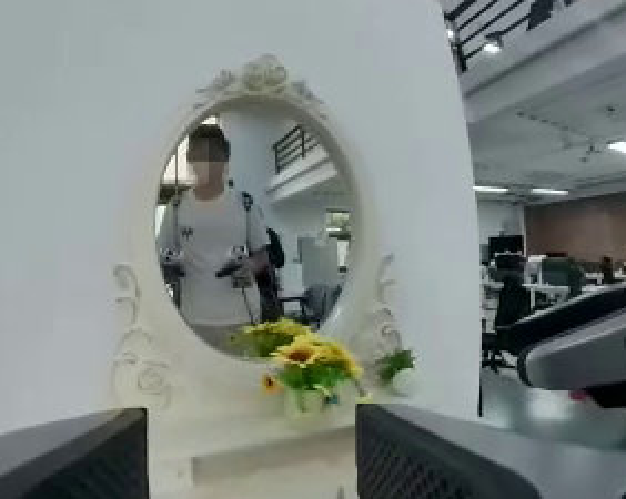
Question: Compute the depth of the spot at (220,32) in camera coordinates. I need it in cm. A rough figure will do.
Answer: approximately 67 cm

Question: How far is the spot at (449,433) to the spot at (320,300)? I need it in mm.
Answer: approximately 703 mm

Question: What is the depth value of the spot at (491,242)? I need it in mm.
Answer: approximately 6155 mm

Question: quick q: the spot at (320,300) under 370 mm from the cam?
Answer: no

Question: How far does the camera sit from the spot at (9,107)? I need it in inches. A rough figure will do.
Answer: approximately 20 in

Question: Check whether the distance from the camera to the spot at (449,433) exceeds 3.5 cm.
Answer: yes

